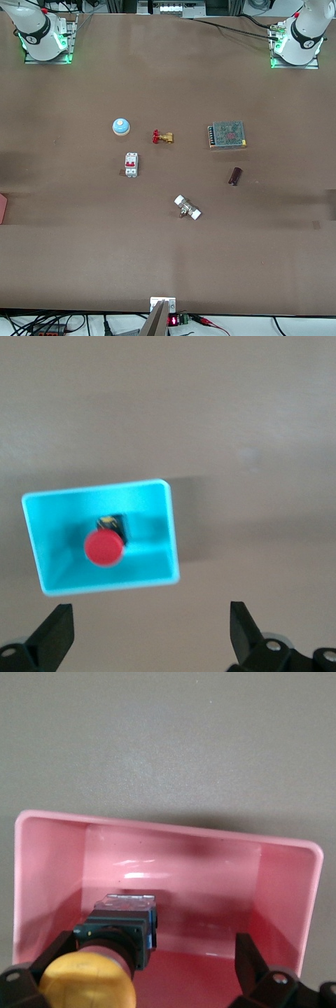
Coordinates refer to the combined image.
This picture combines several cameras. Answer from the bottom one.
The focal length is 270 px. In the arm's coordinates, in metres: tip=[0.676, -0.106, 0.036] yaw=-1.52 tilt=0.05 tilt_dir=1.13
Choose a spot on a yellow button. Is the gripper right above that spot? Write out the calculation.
Yellow button: pixel (90, 984)
Where the gripper would land: (158, 939)
Offset right in the picture: about -0.019 m
Offset up in the picture: about 0.011 m, ignoring height (the point only appears below the landing spot because of the viewpoint)
Picture right, in the arm's axes = (cos(yaw), sin(yaw)) = (cos(-1.52), sin(-1.52)) = (0.051, -0.999)
Picture up, in the arm's axes = (-sin(yaw), cos(yaw)) = (0.999, 0.051)
Move = offset right * picture right + offset up * picture up = -0.019 * (0.051, -0.999) + 0.011 * (0.999, 0.051) = (0.010, 0.020) m
New position = tip + move = (0.676, -0.106) + (0.010, 0.020) = (0.686, -0.086) m
Distance to move = sqrt(0.010^2 + 0.020^2) = 0.022 m
Lined up (within 0.02 m)? 0.022 >= 0.02, so no
